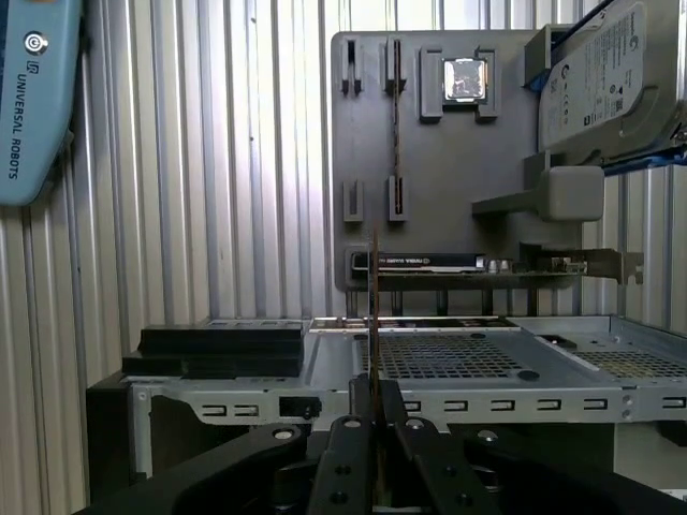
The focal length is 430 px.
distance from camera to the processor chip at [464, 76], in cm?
33.7 centimeters

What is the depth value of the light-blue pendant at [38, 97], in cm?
31.9 centimeters

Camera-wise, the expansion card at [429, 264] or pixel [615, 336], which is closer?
The expansion card at [429, 264]

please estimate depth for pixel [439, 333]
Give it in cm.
30.6 centimeters

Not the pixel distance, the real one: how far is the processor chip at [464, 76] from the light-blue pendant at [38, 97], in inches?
13.0 inches

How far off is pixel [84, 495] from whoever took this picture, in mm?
372 millimeters

